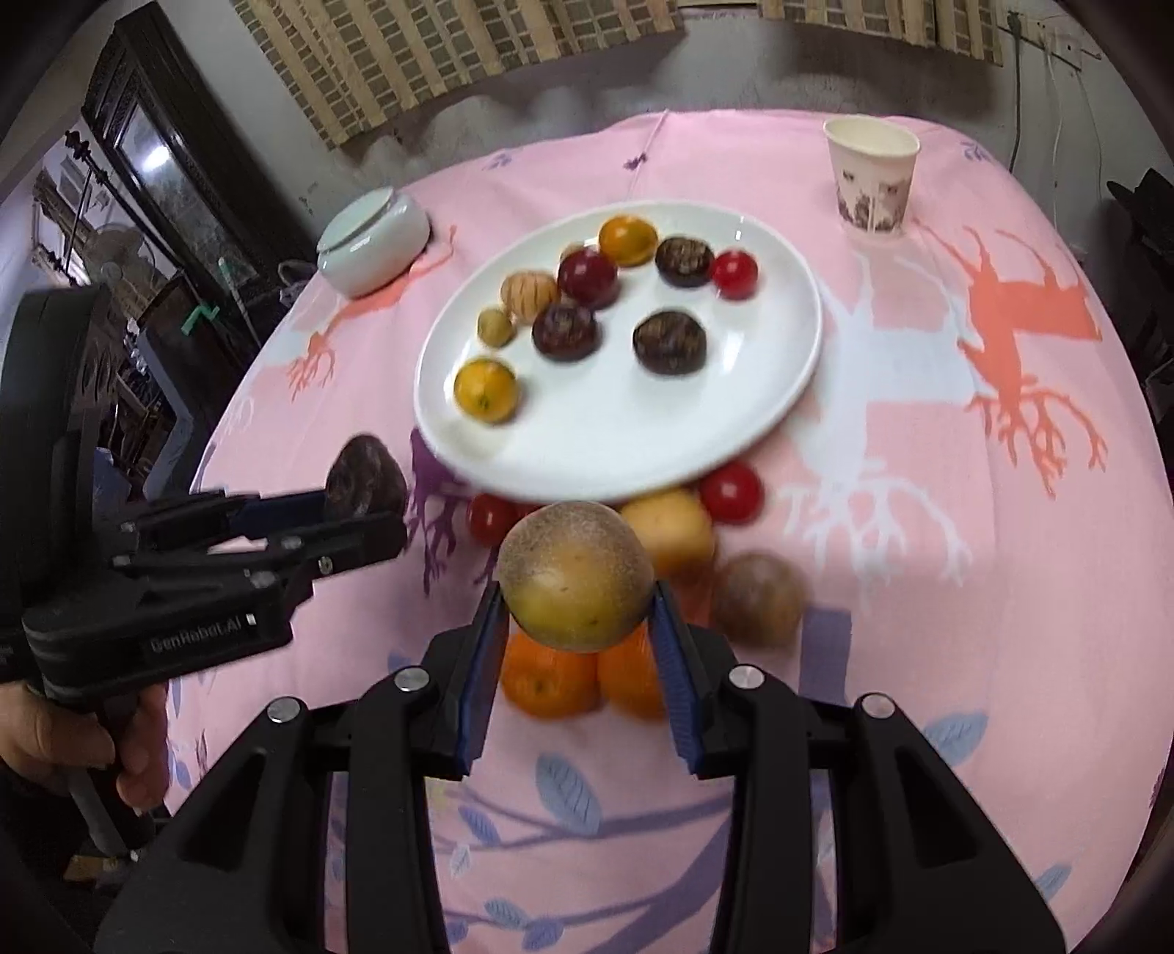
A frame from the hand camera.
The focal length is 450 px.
If a sheet were pulled sideways across the picture so it covered the brownish-yellow round fruit at (577, 577) before the paper cup at (874, 153), which side would it come from, left or right?
A: right B: left

B

Is a leftward move in the image the correct choice for getting from the brownish-yellow round fruit at (577, 577) to the paper cup at (874, 153)?
A: yes B: no

B

Turn the image a quarter turn anticlockwise: which of the brownish-yellow round fruit at (577, 577) or the paper cup at (874, 153) is then nearer the right-hand edge?
A: the brownish-yellow round fruit B: the paper cup

A

Judging sizes from this photo as if everything were the same distance away, would you underestimate or overestimate the size of the paper cup at (874, 153) relative to the brownish-yellow round fruit at (577, 577)?
A: underestimate B: overestimate

A

